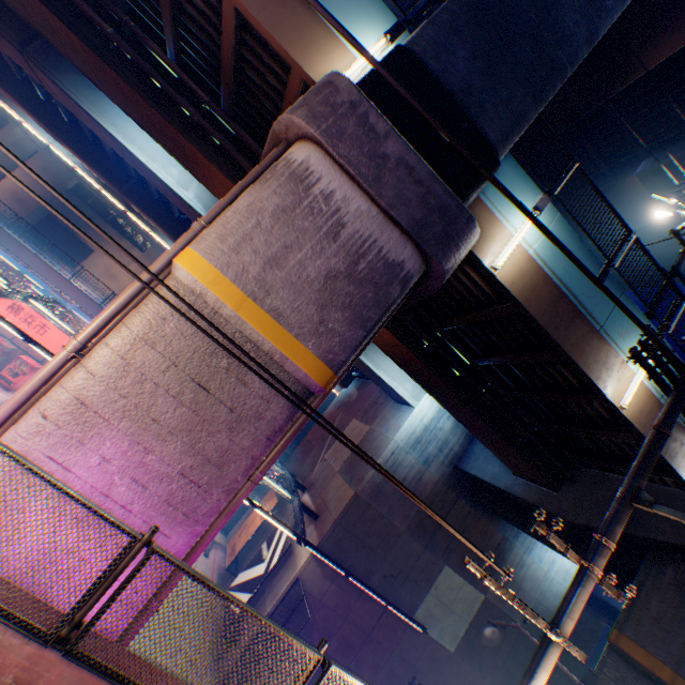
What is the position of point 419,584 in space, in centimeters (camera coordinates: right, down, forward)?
(369, 1168, 1650)

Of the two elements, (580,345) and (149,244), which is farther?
(149,244)

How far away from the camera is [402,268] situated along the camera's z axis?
636 centimetres

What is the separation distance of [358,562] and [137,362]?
14911 millimetres

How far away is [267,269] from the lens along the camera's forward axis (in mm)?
5625

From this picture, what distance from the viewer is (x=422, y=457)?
16.9 meters

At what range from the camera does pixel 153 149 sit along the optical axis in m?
14.0

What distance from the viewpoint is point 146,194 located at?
24.0 meters

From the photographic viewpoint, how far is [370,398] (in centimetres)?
2219

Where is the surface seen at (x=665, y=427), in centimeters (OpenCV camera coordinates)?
(460, 121, 489)

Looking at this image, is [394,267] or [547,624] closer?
[547,624]

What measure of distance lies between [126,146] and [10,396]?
17.4m

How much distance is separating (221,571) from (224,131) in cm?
2297

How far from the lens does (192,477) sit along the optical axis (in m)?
5.21

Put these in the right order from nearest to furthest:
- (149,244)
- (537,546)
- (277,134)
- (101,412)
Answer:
(101,412) < (277,134) < (537,546) < (149,244)

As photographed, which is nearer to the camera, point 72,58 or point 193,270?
point 193,270

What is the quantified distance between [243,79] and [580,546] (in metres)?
17.7

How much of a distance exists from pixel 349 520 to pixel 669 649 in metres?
10.6

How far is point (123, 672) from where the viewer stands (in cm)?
343

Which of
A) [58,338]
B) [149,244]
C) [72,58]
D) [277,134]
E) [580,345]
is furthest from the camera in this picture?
[149,244]

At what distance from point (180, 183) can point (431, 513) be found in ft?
50.9

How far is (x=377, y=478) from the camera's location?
53.0 ft

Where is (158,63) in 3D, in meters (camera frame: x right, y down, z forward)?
(-4.93, -7.49, 9.20)
